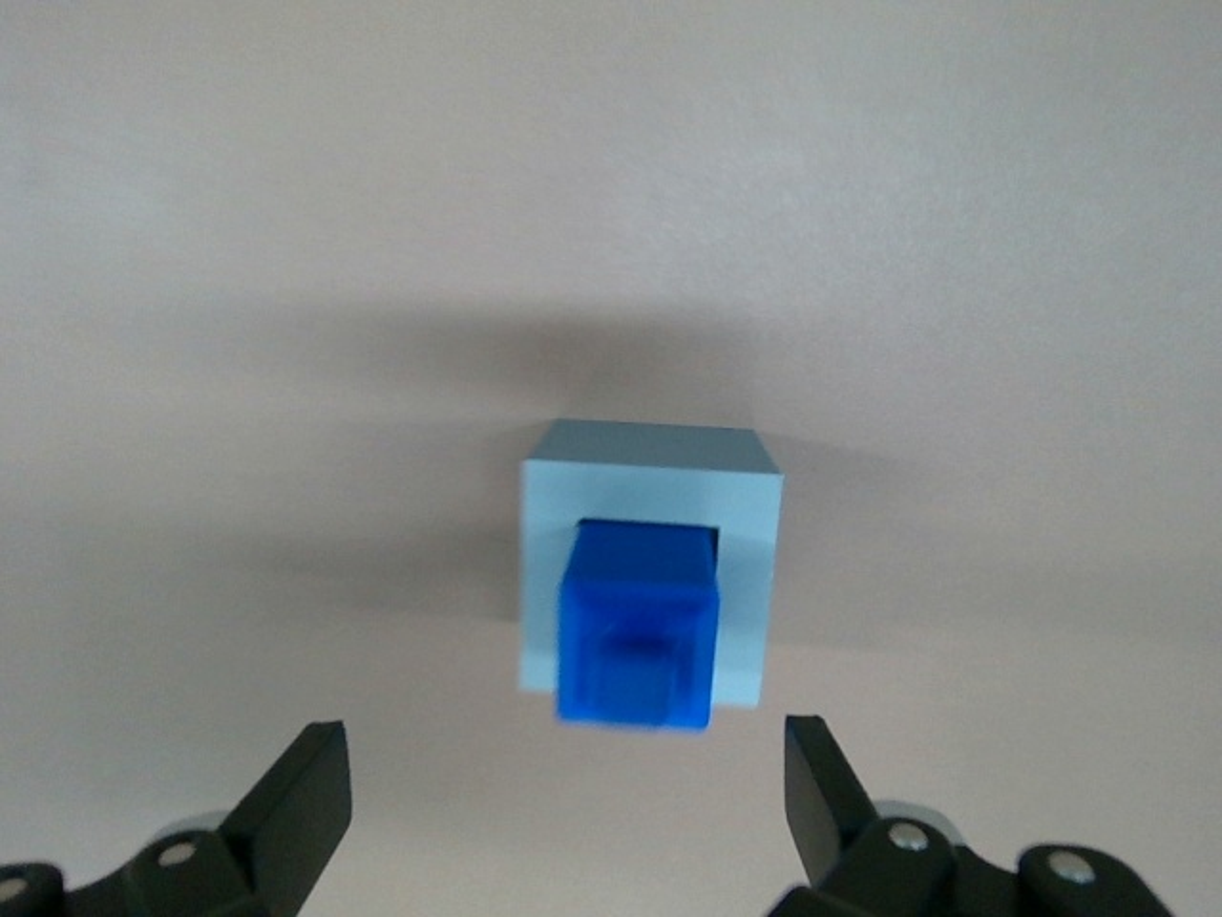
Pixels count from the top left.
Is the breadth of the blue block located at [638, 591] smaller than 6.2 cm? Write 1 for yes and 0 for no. 1
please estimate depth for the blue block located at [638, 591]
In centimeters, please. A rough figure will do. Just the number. 21
